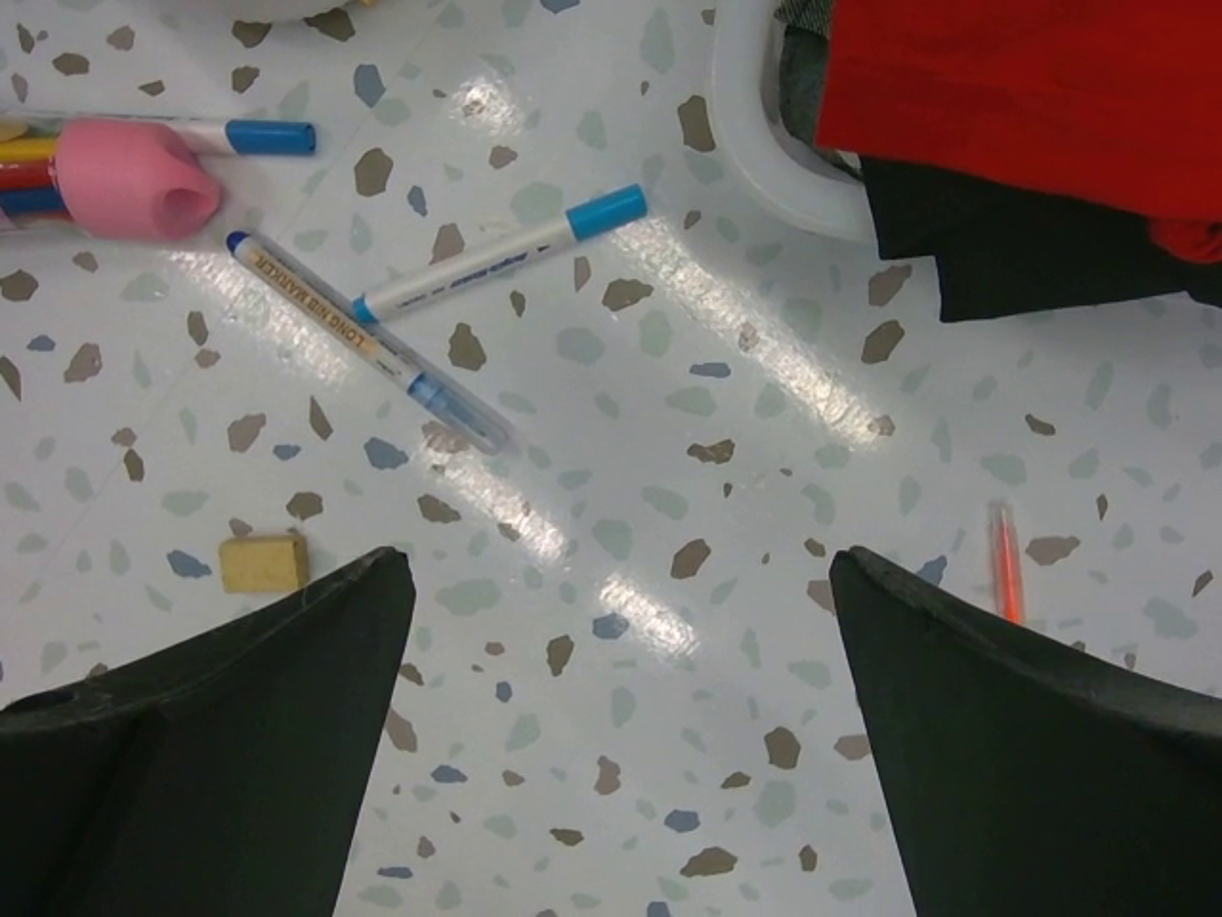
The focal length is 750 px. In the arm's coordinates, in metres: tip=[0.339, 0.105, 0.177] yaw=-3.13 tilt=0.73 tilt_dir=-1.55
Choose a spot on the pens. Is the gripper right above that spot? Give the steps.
Pens: at (499, 251)
Where the gripper would land: (625, 456)
Error right in the image ≈ -0.049 m
Error up in the image ≈ 0.083 m
Image right, in the arm's axes = (cos(yaw), sin(yaw)) = (cos(-3.13), sin(-3.13)) = (-1.000, -0.012)
Image up, in the arm's axes = (-sin(yaw), cos(yaw)) = (0.012, -1.000)
Move = error right × image right + error up × image up = -0.049 × (-1.000, -0.012) + 0.083 × (0.012, -1.000) = (0.050, -0.082) m
Goal = tip + move = (0.339, 0.105) + (0.050, -0.082) = (0.389, 0.023) m
Length of the move = √(0.050² + (-0.082)²) = 0.096 m
Lined up (within 0.02 m)? 0.096 ≥ 0.02, so no
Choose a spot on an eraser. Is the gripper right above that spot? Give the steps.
Eraser: at (260, 562)
Where the gripper would land: (625, 456)
Error right in the image ≈ -0.154 m
Error up in the image ≈ -0.043 m
Image right, in the arm's axes = (cos(yaw), sin(yaw)) = (cos(-3.13), sin(-3.13)) = (-1.000, -0.012)
Image up, in the arm's axes = (-sin(yaw), cos(yaw)) = (0.012, -1.000)
Move = error right × image right + error up × image up = -0.154 × (-1.000, -0.012) + (-0.043) × (0.012, -1.000) = (0.153, 0.045) m
Goal = tip + move = (0.339, 0.105) + (0.153, 0.045) = (0.492, 0.150) m
Length of the move = √(0.153² + 0.045²) = 0.159 m
Lined up (within 0.02 m)? 0.159 ≥ 0.02, so no
